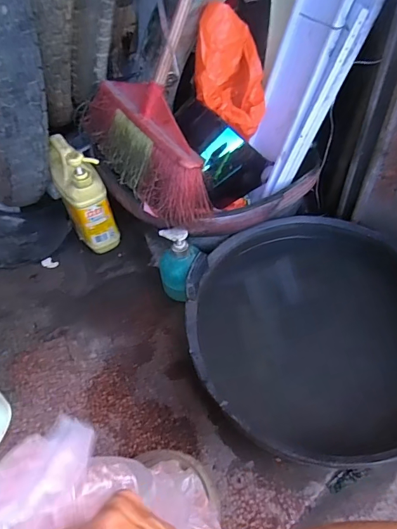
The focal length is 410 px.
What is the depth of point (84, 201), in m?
0.752
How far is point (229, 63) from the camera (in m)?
0.638
